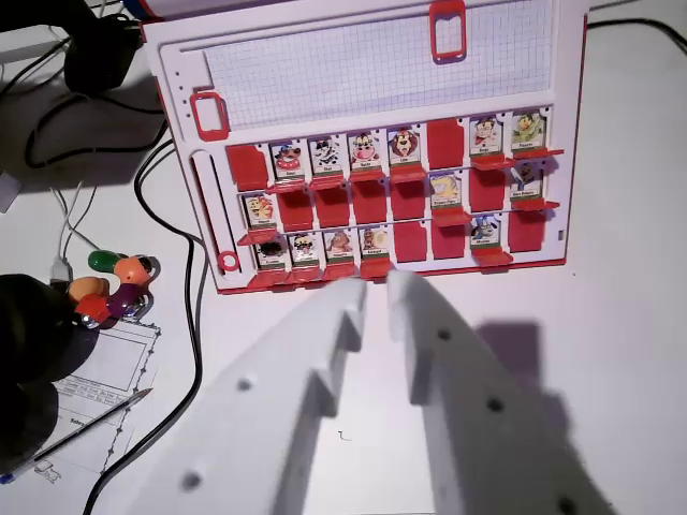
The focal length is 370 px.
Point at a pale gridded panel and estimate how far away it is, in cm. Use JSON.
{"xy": [364, 60], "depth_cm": 27.0}
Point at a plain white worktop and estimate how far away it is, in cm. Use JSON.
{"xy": [633, 322], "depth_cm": 29.7}
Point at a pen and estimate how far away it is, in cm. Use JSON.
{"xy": [90, 424], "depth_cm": 31.8}
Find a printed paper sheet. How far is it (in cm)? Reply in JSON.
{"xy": [102, 371], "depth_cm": 33.5}
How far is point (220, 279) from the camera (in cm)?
33.9
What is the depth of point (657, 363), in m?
0.28
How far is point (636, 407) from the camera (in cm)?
27.3
